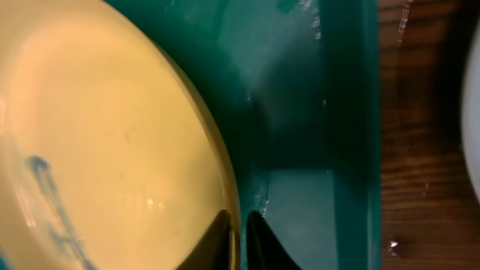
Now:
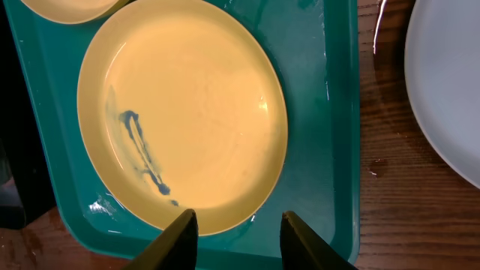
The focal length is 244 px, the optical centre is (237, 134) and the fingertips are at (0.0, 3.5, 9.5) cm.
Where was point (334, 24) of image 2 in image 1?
[339, 31]
